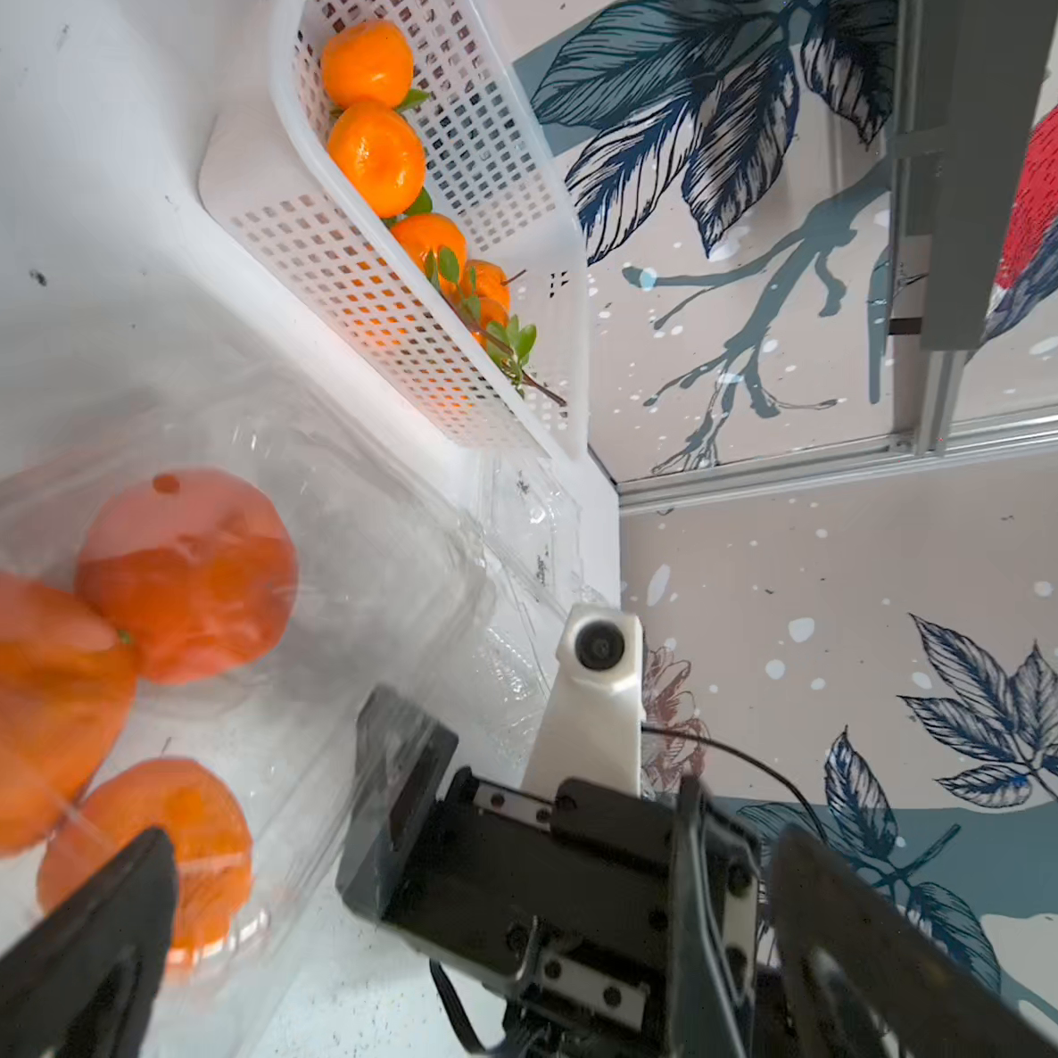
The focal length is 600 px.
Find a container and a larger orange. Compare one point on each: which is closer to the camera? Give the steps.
Container: pixel (278, 194), depth ≈ 28.3 cm
Larger orange: pixel (189, 565), depth ≈ 20.6 cm
Compare the depths: 20.6 < 28.3
Answer: larger orange
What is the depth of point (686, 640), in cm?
87.9
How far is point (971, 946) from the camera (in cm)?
60.6
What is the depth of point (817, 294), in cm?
63.7
